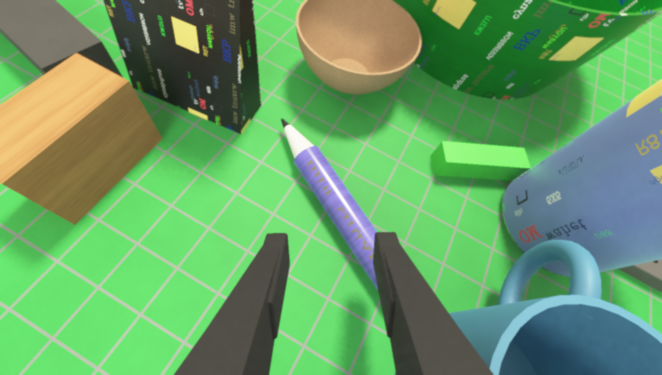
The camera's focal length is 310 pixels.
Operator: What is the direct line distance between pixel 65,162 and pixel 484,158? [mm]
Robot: approx. 238 millimetres
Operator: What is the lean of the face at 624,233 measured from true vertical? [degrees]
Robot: approx. 0°
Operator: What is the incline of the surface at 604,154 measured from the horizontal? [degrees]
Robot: approx. 90°
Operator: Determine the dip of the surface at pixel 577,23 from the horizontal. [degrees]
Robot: approx. 83°
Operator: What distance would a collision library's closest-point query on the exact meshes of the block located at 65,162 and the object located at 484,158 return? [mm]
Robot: approx. 184 millimetres
